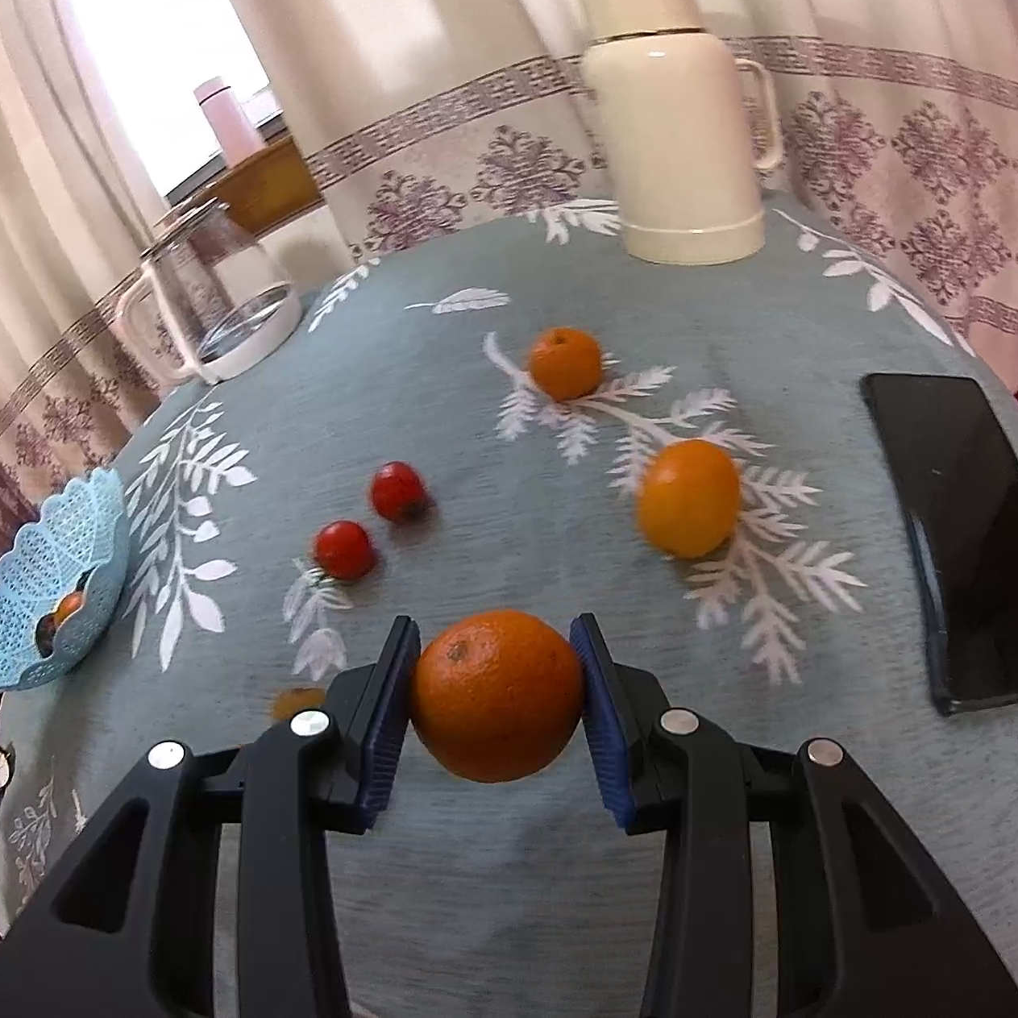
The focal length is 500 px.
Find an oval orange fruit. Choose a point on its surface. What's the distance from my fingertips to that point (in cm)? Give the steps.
Where the fingertips would meet: at (499, 637), depth ~ 12.9 cm
Oval orange fruit: at (563, 361), depth ~ 24.0 cm
Ahead = object depth - fingertip depth = 24.0 - 12.9 = 11.1 cm
Right of the fingertips ~ 3.3 cm
Down from the fingertips ~ -10.6 cm
Distance = sqrt(ahead**2 + right**2 + down**2) = sqrt(11.1**2 + 3.3**2 + (-10.6)**2) = 15.7 cm
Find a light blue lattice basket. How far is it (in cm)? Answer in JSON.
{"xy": [80, 532], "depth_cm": 33.2}
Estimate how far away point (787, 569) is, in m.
0.155
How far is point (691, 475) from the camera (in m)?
0.158
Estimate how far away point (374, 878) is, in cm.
12.5
